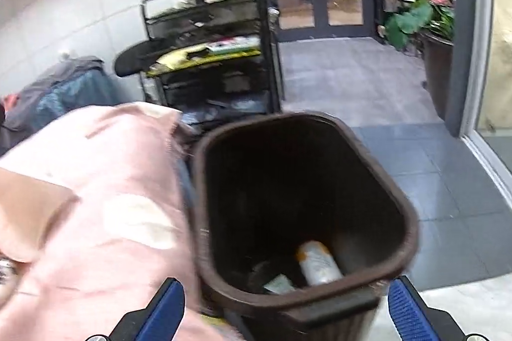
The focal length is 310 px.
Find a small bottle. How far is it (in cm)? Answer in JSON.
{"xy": [315, 261], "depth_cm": 54.4}
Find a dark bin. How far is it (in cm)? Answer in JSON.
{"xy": [280, 182], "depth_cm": 50.9}
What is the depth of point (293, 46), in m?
3.707
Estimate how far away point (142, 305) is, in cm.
16.3
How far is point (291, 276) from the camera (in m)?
0.584
